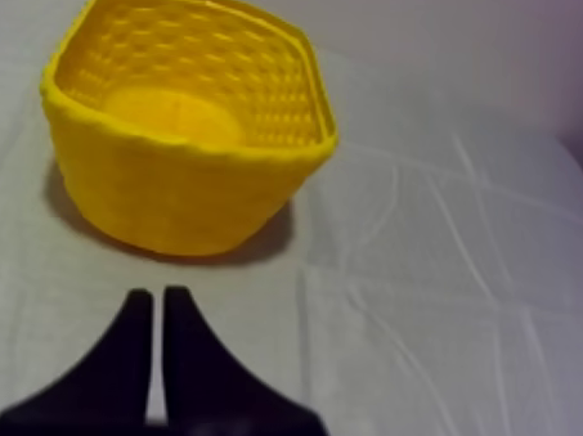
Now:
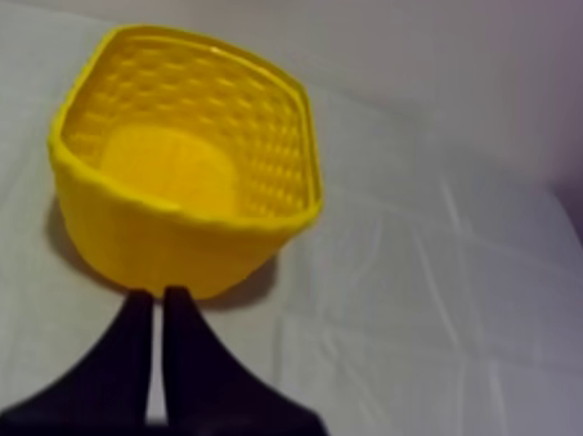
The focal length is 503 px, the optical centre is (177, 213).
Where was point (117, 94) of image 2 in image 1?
[112, 55]
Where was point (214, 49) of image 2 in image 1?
[208, 3]
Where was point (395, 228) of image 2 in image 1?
[410, 178]
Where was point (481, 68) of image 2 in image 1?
[480, 19]
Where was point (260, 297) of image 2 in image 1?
[279, 250]
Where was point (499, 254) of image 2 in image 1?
[517, 202]
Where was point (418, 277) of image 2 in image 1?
[439, 225]
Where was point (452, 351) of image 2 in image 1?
[482, 299]
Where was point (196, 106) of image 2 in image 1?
[194, 63]
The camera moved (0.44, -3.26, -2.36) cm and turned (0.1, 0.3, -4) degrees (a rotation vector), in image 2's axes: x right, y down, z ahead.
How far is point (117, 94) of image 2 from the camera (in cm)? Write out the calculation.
Same point in image 1: (112, 55)
Lens distortion: too large to triangulate
Depth by eye ~ 43.9 cm
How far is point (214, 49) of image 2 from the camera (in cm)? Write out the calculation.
Same point in image 1: (208, 3)
Lens distortion: too large to triangulate
Depth by eye ~ 42.5 cm
